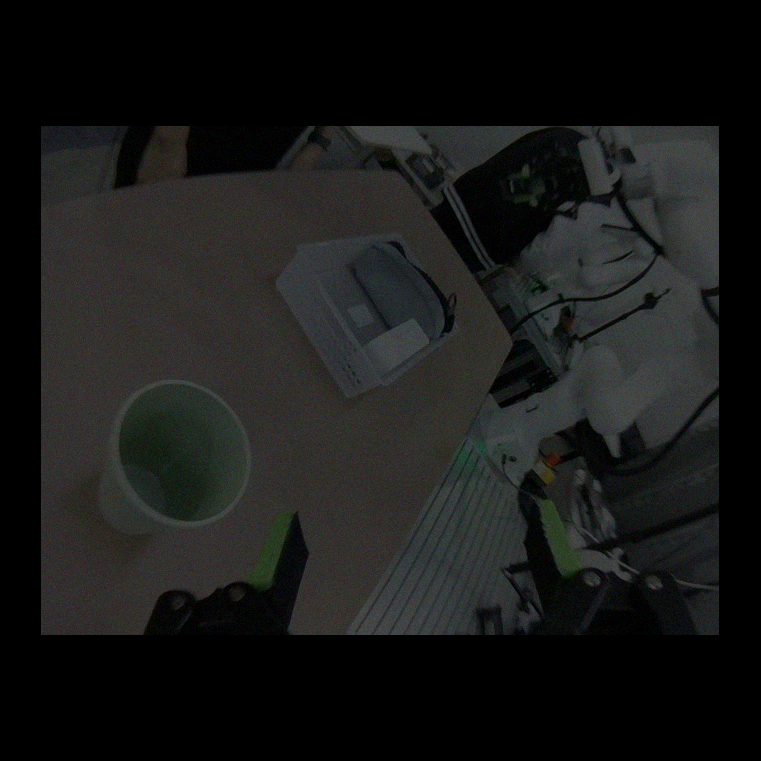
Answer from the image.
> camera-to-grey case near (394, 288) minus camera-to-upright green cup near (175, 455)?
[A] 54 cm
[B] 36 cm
[B] 36 cm
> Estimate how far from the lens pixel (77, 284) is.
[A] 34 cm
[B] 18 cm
[A] 34 cm
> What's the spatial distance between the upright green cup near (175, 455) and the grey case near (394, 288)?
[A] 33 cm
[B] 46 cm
[B] 46 cm
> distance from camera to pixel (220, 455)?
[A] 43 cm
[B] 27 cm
[B] 27 cm
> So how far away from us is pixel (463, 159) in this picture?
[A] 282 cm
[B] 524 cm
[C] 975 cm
[A] 282 cm
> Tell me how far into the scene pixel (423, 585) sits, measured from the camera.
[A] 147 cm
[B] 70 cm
[B] 70 cm
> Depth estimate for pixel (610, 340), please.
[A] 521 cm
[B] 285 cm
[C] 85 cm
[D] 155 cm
[B] 285 cm
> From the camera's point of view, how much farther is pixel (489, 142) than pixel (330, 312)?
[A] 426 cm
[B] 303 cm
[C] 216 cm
[C] 216 cm
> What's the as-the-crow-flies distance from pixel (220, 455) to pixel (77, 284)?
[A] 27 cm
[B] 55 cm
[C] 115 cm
[A] 27 cm
